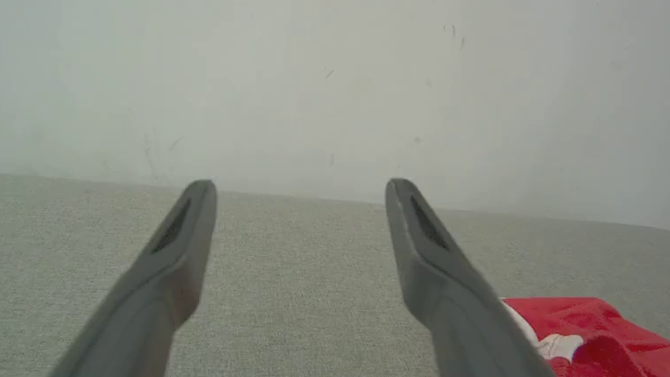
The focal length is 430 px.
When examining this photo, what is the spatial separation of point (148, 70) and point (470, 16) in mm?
434

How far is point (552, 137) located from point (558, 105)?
55 millimetres

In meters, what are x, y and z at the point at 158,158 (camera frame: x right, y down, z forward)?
(-0.247, -0.040, 0.599)

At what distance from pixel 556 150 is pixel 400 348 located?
54.0 cm

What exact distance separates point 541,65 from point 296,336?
0.544 meters

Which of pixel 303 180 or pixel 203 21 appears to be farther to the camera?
pixel 303 180

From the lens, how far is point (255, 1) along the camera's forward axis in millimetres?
519

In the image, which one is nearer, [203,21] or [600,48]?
[203,21]

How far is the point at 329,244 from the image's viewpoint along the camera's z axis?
41.1 cm

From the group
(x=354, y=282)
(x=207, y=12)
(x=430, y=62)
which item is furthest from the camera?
(x=430, y=62)

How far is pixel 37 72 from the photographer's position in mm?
514

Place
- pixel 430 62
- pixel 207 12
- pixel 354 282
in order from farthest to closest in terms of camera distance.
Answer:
pixel 430 62, pixel 207 12, pixel 354 282

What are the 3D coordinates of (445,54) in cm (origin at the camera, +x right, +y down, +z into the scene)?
(15.4, -18.7, 59.9)

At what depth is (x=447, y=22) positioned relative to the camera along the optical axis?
577 millimetres

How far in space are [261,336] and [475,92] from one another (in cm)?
48.5

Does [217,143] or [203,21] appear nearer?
[203,21]

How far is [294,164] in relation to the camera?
641 millimetres

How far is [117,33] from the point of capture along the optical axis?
0.508 metres

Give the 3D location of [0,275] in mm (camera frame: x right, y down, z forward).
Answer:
(-236, 62, 304)

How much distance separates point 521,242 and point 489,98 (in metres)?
0.250

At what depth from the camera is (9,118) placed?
53.5 cm

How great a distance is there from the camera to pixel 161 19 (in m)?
0.510

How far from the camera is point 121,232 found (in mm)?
372
